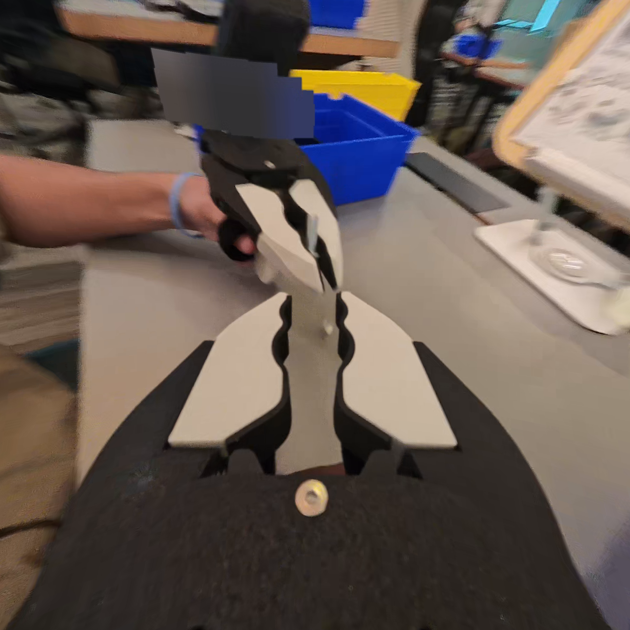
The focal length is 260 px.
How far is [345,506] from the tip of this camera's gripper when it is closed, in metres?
0.105

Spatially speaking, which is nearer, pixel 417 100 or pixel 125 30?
pixel 125 30

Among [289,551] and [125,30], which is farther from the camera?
[125,30]

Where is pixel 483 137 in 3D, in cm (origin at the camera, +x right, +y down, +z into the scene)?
(195.1, -204.6, 305.4)

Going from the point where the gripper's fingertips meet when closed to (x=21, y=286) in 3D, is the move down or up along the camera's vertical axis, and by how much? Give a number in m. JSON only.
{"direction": "up", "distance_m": 0.112}

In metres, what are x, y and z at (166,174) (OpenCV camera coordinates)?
(-0.163, -0.155, 0.292)

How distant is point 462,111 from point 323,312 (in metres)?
3.617

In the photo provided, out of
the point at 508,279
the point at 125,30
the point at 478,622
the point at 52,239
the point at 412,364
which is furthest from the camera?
the point at 125,30

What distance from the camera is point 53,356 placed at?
0.384 m

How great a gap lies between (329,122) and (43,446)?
65.4cm

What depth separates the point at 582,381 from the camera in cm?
28.0

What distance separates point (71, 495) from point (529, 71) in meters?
3.584

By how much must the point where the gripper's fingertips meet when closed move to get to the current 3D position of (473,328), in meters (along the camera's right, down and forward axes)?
(0.187, 0.025, 0.166)

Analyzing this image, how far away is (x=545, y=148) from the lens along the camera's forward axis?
311mm

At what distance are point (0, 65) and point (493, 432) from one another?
97.16 inches

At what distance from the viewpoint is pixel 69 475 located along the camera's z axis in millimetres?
275

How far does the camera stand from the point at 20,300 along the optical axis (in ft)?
3.606

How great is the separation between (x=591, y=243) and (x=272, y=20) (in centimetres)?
59.6

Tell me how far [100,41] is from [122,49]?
14.6cm

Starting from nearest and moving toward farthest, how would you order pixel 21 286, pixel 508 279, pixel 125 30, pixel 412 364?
pixel 412 364, pixel 508 279, pixel 125 30, pixel 21 286

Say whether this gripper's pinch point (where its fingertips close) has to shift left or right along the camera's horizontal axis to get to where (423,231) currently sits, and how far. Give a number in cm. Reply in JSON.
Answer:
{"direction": "right", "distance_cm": 17.6}

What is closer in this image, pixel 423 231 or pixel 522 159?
pixel 522 159

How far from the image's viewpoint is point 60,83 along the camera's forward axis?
1373 mm

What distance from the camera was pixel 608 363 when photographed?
0.299 metres

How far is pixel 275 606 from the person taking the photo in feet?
0.124

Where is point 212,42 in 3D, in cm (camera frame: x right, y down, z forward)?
(-21.5, -57.1, 55.3)

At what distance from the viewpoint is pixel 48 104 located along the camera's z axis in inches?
96.56
